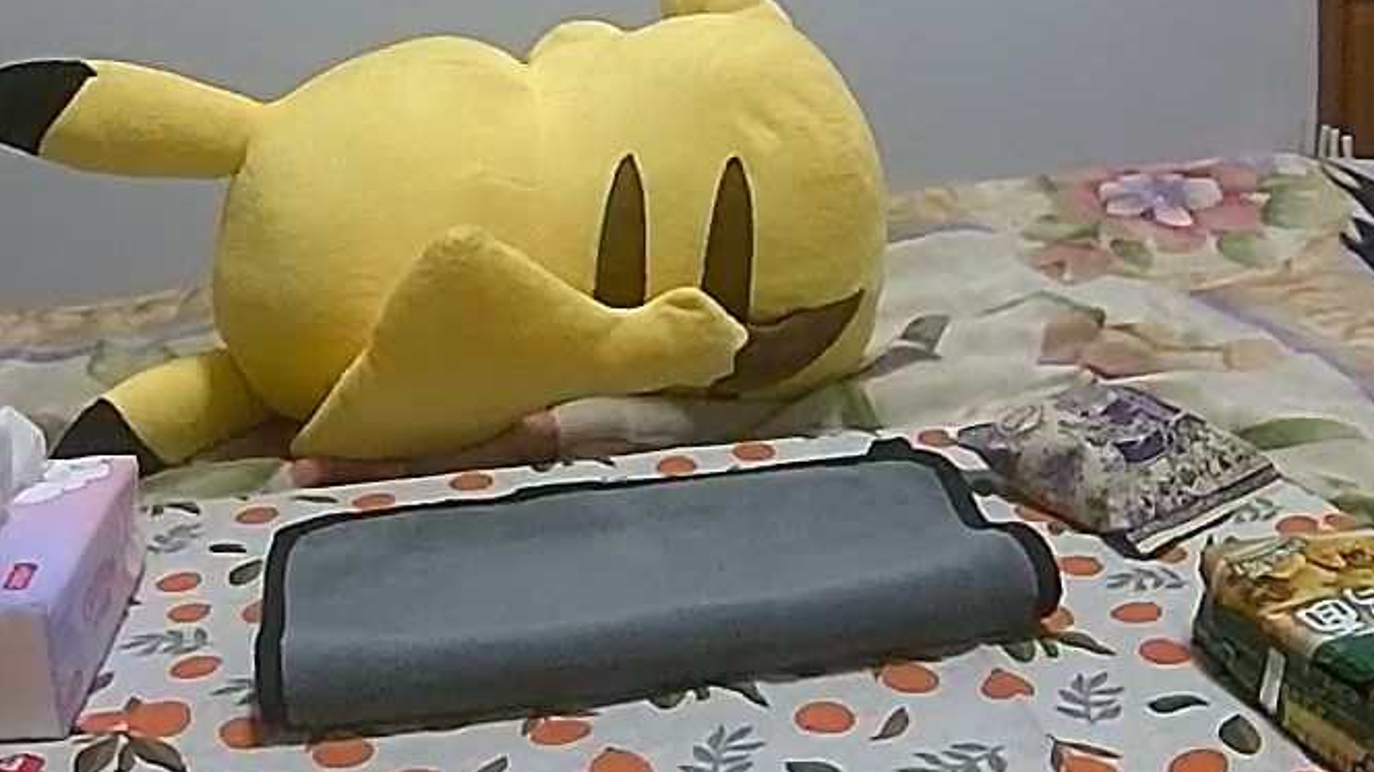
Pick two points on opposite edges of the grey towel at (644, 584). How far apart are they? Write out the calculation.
Real span ≈ 29.7 cm
Edges: (261, 636), (1026, 533)
Span in the image = √((1026 − 261)² + (636 − 533)²) = 772 px
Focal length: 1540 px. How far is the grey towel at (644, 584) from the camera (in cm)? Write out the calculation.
Depth = focal length × real span / span in the image = 1540 × 29.7 / 772 = 59.2 cm
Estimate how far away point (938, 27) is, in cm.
190.7
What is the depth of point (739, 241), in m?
0.831
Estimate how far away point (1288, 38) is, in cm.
194.2
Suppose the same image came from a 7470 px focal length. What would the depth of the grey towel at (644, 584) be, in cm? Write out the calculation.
Depth = focal length × real span / span in the image = 7470 × 29.7 / 772 = 287.4 cm
